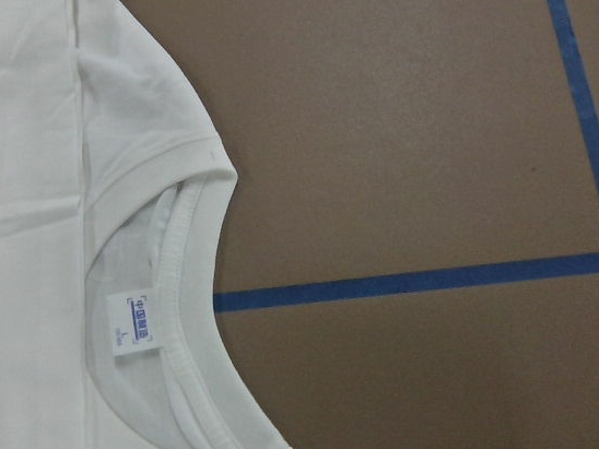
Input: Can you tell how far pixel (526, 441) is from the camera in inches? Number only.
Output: 9.1
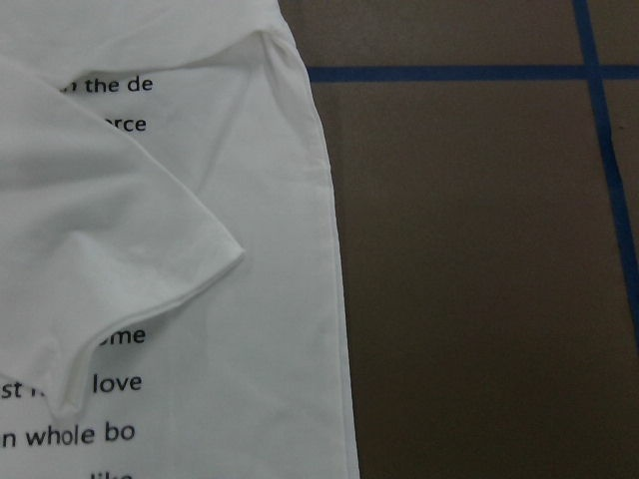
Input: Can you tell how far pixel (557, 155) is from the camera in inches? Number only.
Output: 10.7
